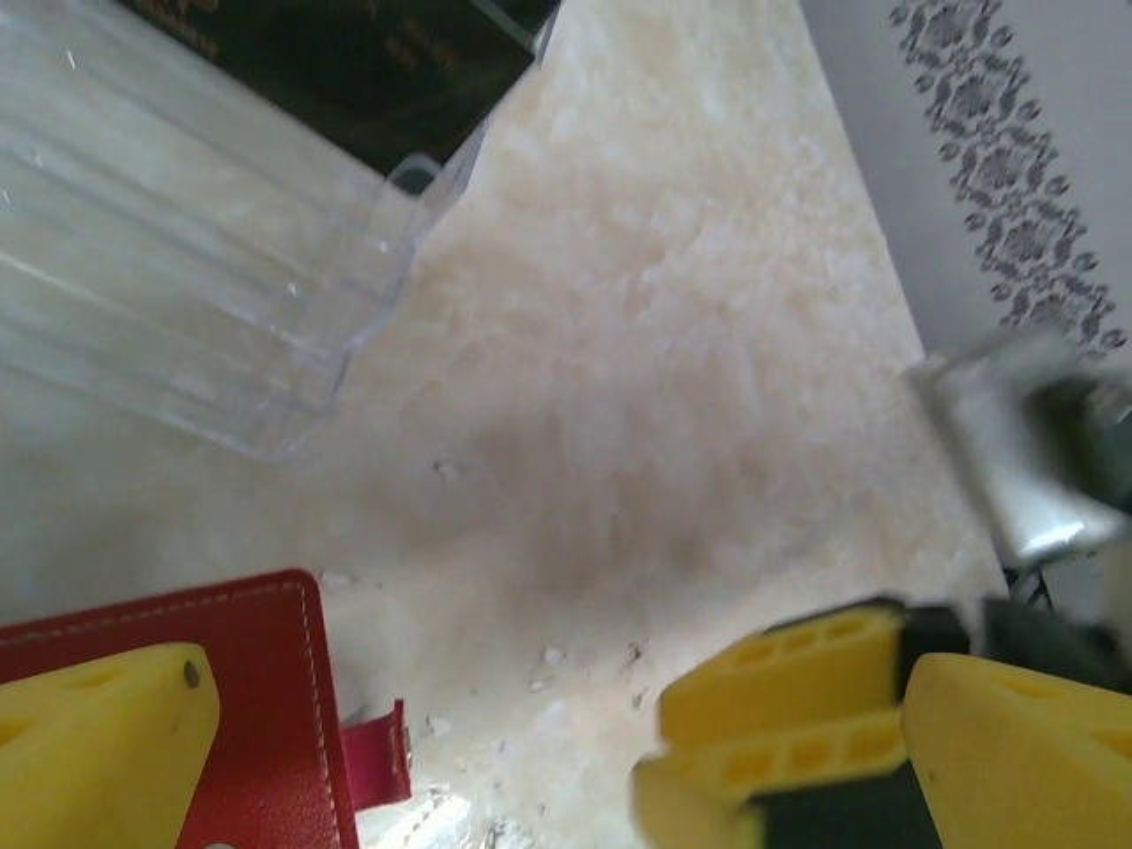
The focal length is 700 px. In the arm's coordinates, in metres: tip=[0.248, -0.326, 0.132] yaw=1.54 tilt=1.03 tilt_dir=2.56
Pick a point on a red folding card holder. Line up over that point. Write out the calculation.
Red folding card holder: pixel (280, 786)
Going straight down, the gripper lands at: (274, 685)
Error right in the picture ~ 0.005 m
Error up in the picture ~ -0.023 m
Picture right, in the arm's axes = (cos(yaw), sin(yaw)) = (cos(1.54), sin(1.54)) = (0.031, 1.000)
Picture up, in the arm's axes = (-sin(yaw), cos(yaw)) = (-1.000, 0.031)
Move = error right * picture right + error up * picture up = 0.005 * (0.031, 1.000) + (-0.023) * (-1.000, 0.031) = (0.023, 0.004) m
Goal = tip + move = (0.248, -0.326) + (0.023, 0.004) = (0.271, -0.322) m
Length of the move = sqrt(0.023**2 + 0.004**2) = 0.023 m
Lined up already (within 0.02 m)? 0.023 >= 0.02, so no
